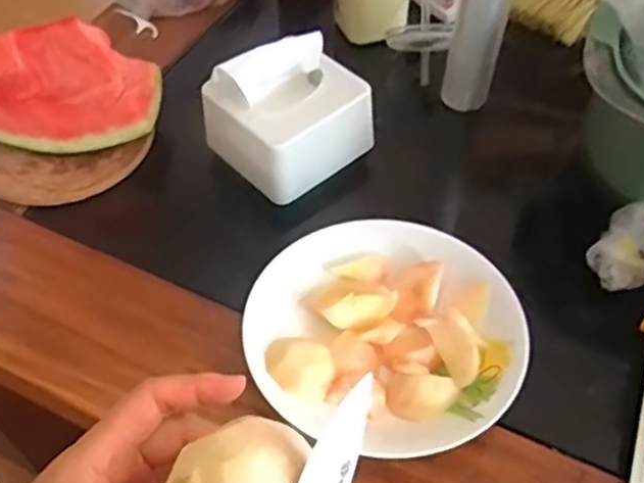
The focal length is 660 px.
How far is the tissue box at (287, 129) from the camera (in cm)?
56.9
